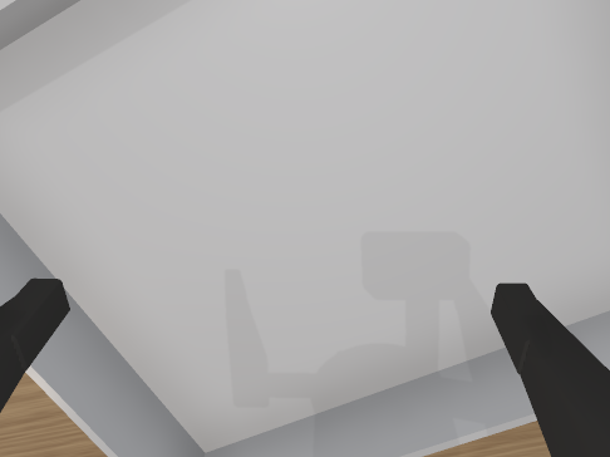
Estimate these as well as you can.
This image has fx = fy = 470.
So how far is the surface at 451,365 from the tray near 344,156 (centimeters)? 14.4 cm
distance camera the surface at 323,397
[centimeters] 29.4 cm
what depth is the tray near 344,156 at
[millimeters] 221 mm
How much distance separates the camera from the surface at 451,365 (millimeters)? 276 mm
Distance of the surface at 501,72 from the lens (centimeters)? 19.7 cm
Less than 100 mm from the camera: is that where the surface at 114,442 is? no
